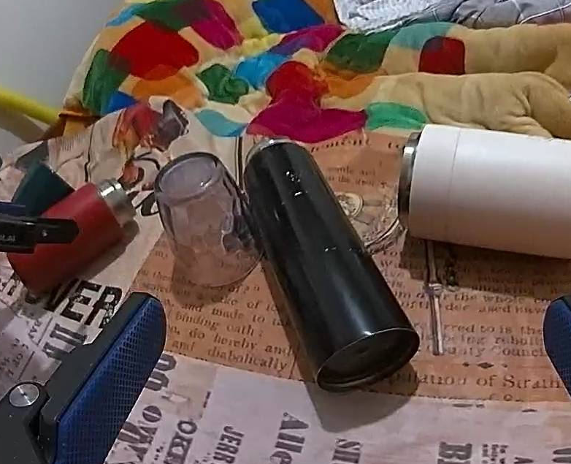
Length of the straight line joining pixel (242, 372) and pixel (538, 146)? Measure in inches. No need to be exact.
about 10 inches
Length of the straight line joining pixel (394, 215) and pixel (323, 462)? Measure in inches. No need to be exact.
about 8 inches
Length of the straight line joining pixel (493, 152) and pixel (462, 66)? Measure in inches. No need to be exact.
about 18 inches
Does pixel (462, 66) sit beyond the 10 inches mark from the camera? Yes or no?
yes
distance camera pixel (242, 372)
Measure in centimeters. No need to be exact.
about 29 centimeters
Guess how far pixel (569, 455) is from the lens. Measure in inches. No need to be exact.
about 8 inches
